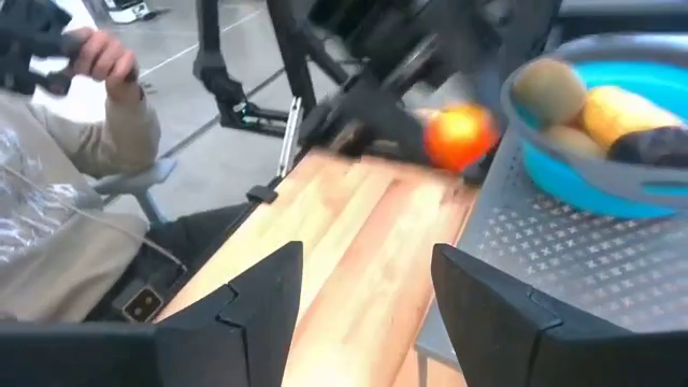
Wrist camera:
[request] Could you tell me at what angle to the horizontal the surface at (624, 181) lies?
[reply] approx. 86 deg
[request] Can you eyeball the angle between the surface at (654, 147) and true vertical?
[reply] approx. 62 deg
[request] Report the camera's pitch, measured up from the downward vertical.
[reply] approx. 47 deg
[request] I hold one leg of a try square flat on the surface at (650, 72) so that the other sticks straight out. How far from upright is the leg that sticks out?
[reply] approx. 22 deg
